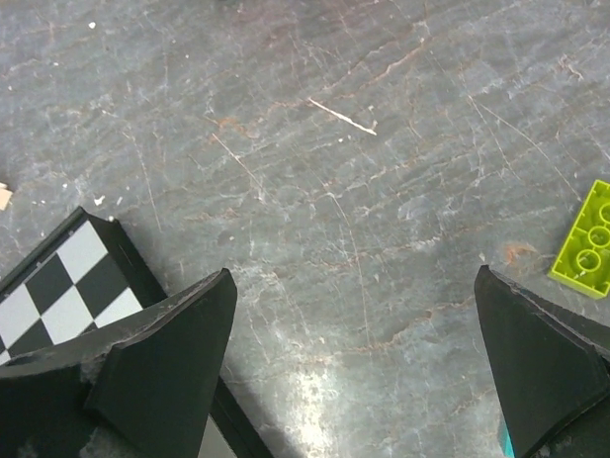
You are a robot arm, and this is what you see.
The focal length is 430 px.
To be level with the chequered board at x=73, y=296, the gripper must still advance 0.079 m.
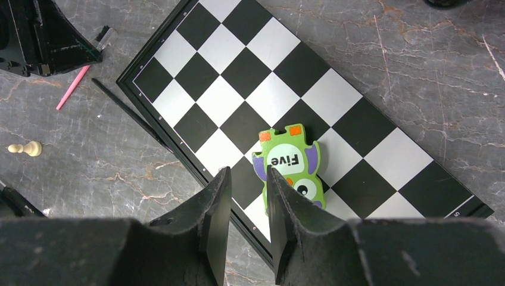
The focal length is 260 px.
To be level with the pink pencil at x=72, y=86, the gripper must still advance 0.190 m.
